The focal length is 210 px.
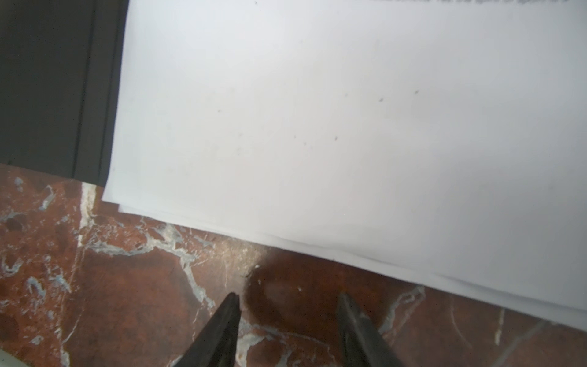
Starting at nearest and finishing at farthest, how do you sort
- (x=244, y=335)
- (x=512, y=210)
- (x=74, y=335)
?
(x=512, y=210)
(x=244, y=335)
(x=74, y=335)

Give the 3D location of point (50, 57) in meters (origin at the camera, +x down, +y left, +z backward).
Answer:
(-0.071, 0.139, -0.123)

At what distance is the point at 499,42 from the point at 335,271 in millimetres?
109

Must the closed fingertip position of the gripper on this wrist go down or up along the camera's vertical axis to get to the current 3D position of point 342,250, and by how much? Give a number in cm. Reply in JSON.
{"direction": "up", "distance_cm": 2.3}

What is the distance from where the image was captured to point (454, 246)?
0.281 ft

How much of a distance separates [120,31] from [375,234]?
16.5 centimetres

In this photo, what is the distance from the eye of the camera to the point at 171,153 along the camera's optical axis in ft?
0.351

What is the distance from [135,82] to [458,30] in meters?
0.152

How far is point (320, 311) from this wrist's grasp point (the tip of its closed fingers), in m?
0.018

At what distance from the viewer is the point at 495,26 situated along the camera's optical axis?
0.265ft

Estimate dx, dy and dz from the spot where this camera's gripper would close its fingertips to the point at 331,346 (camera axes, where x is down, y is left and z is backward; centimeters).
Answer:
(2.0, -2.2, -0.2)

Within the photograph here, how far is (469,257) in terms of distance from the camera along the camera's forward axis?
0.278 feet

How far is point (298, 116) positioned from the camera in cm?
9.6

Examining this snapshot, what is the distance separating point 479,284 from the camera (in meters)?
0.084

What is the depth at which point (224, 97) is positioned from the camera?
4.00 inches

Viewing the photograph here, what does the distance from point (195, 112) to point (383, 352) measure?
0.386 feet

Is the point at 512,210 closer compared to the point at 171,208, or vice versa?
the point at 512,210

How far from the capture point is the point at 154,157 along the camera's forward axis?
0.109 m

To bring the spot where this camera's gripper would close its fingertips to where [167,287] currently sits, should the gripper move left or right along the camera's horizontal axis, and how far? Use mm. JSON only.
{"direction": "left", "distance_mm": 63}

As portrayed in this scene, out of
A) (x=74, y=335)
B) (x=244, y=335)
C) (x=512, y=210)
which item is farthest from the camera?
(x=74, y=335)

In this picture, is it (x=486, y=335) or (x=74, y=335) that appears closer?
(x=486, y=335)

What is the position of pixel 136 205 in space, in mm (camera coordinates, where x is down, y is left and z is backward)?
(10, 81, -112)

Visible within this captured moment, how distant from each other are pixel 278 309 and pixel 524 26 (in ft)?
0.491

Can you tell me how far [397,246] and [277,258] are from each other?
5.5 centimetres

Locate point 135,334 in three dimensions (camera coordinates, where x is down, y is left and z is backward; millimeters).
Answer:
(79, 85, -116)

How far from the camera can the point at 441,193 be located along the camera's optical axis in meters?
0.086
